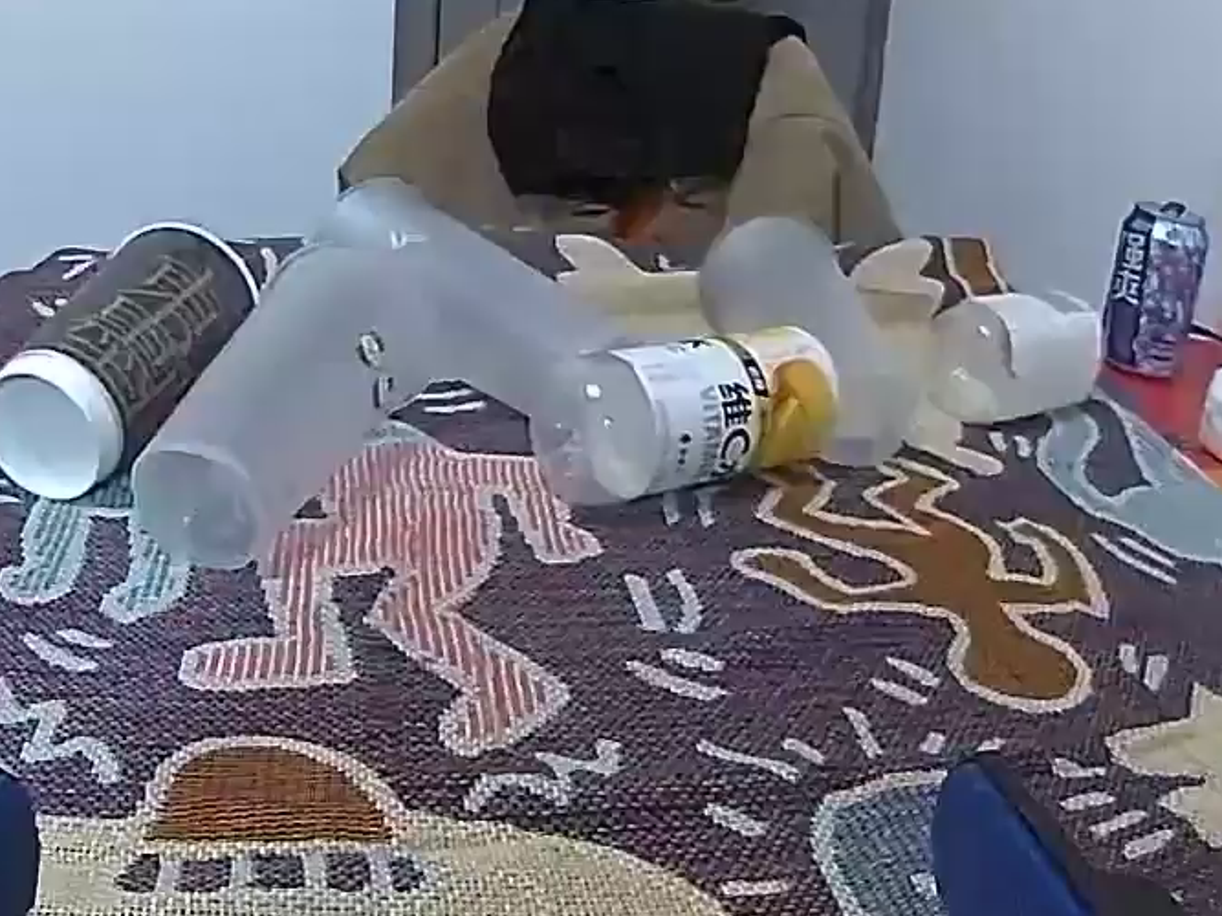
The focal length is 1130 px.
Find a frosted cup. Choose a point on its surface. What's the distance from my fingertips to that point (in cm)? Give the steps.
Where the fingertips would meet: at (477, 744), depth ~ 13.1 cm
Frosted cup: at (332, 348), depth ~ 45.8 cm
Forward = object depth - fingertip depth = 45.8 - 13.1 = 32.7 cm
Right of the fingertips ~ -6.0 cm
Down from the fingertips ~ -7.6 cm
Straight-line distance = sqrt(forward**2 + right**2 + down**2) = sqrt(32.7**2 + (-6.0)**2 + (-7.6)**2) = 34.1 cm
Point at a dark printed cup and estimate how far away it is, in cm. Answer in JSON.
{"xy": [160, 306], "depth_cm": 47.5}
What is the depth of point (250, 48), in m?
1.759
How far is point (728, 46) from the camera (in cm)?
110.9
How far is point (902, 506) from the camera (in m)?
0.480
